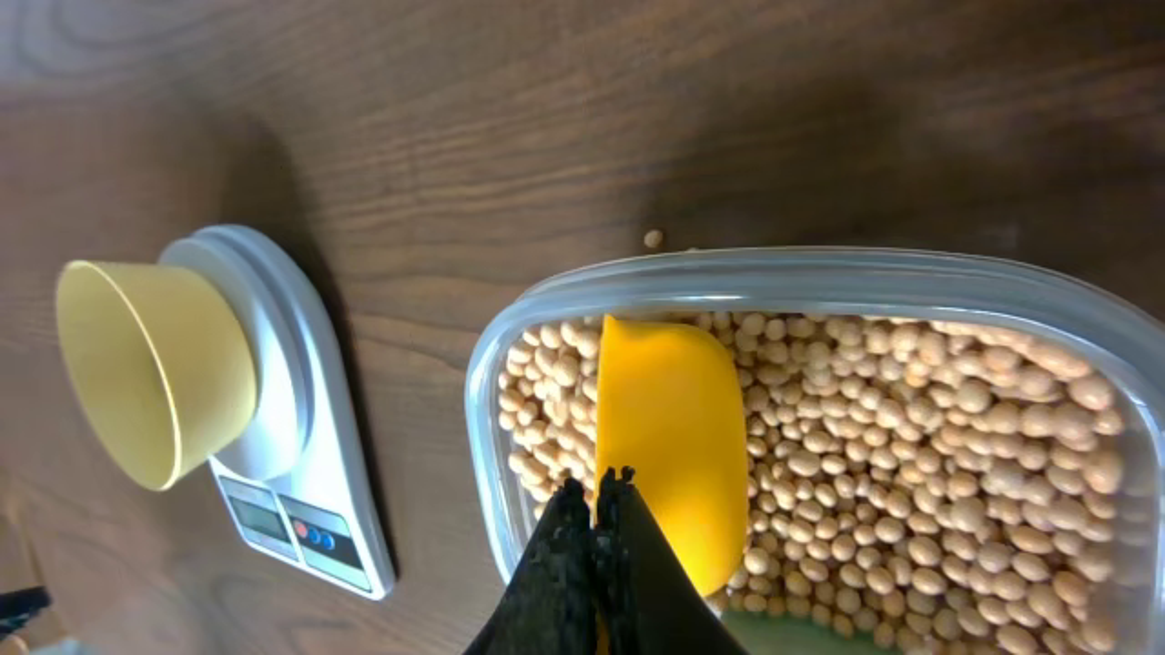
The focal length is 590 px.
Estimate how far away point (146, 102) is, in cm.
37.4
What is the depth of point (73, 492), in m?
0.673
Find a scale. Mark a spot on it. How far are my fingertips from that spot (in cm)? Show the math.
Where the fingertips would meet: at (575, 541), depth ≈ 9.5 cm
Scale: at (288, 470), depth ≈ 33.2 cm
Ahead = object depth - fingertip depth = 33.2 - 9.5 = 23.7 cm
Right of the fingertips ≈ -16.3 cm
Down from the fingertips ≈ 4.8 cm
Straight-line distance = √(ahead² + right² + down²) = √(23.7² + (-16.3)² + 4.8²) = 29.2 cm
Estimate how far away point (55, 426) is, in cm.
65.1
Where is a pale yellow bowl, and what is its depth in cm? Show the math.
Location: (188, 382)
Edges: (109, 262), (206, 457)
Apparent size = √((206 - 109)² + (457 - 262)²) = 218 px
Real size ≈ 10.3 cm
Distance from the camera = focal length × real size / apparent size = 590 × 10.3 / 218 = 27.9 cm
